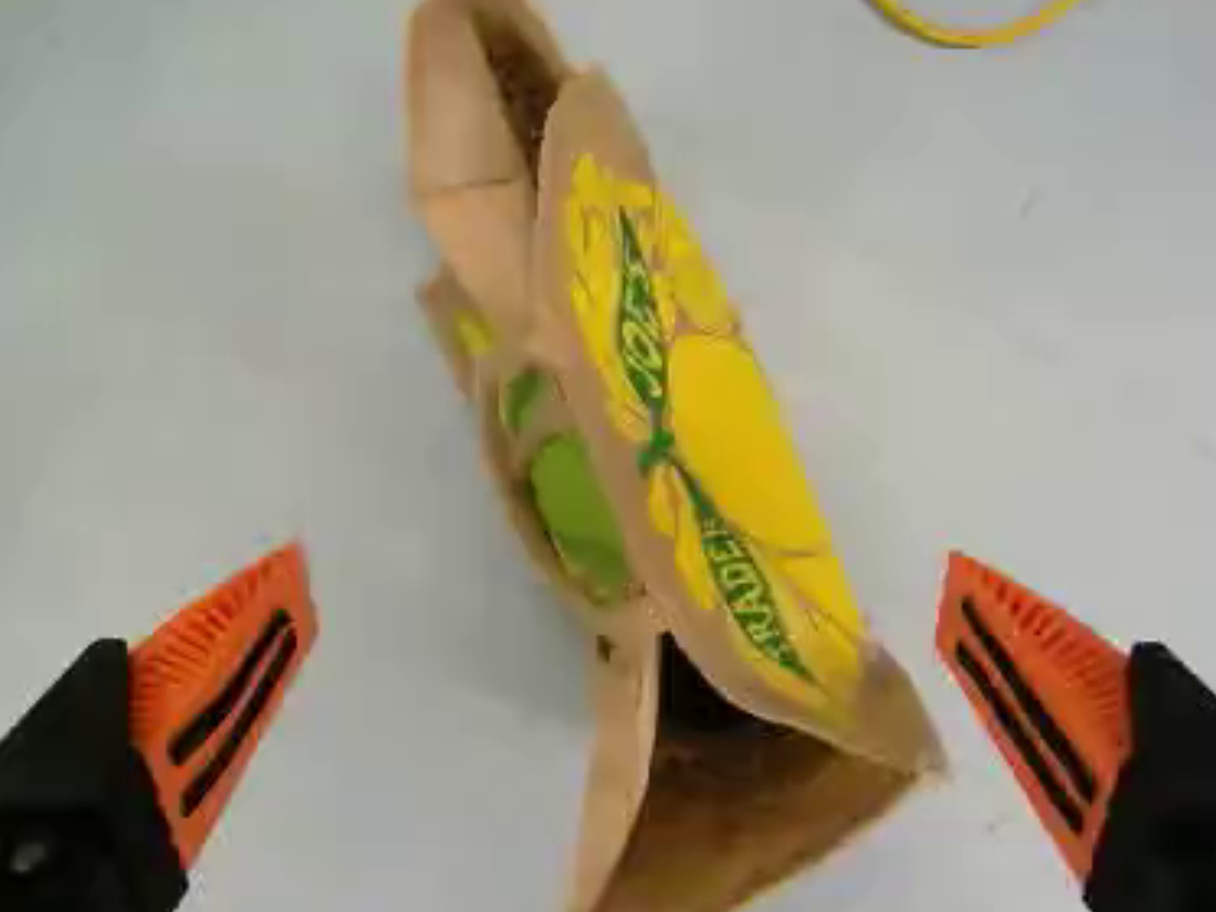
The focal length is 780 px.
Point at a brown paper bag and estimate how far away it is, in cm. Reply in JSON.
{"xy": [673, 431], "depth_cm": 45.5}
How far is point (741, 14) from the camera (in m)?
0.633
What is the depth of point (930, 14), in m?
0.626
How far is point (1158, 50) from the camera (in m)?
0.620
